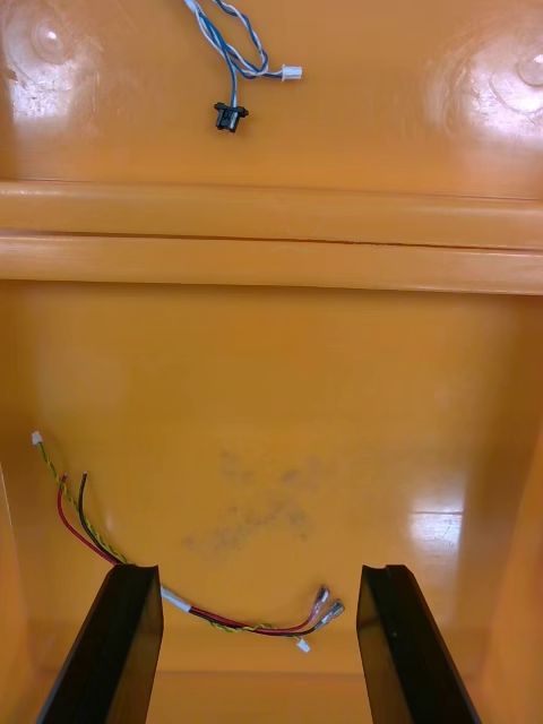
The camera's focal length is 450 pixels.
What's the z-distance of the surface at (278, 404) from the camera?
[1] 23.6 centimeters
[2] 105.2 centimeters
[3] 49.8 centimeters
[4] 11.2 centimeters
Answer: 1
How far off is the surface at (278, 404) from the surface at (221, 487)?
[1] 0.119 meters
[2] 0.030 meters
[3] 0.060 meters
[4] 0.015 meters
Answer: 3
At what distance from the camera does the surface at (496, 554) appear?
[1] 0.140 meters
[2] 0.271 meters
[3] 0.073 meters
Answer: 2
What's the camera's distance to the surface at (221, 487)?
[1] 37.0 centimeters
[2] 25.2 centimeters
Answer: 2
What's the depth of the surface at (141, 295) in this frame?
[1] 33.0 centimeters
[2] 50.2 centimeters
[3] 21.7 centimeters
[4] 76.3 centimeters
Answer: 3
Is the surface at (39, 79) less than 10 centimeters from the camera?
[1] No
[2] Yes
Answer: 1
